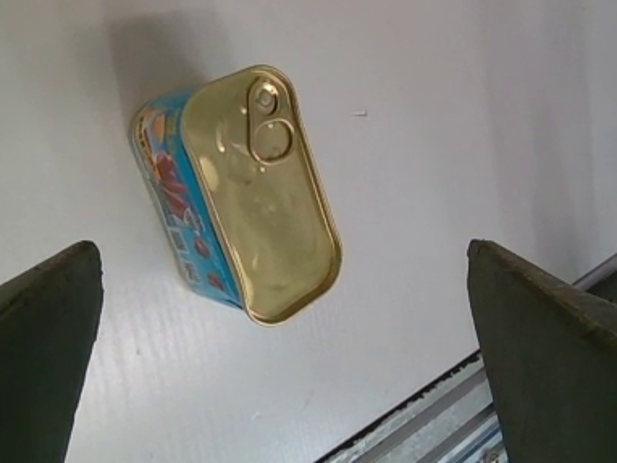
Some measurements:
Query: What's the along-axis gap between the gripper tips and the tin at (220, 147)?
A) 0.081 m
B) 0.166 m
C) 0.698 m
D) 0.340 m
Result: A)
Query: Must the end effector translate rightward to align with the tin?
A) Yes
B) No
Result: B)
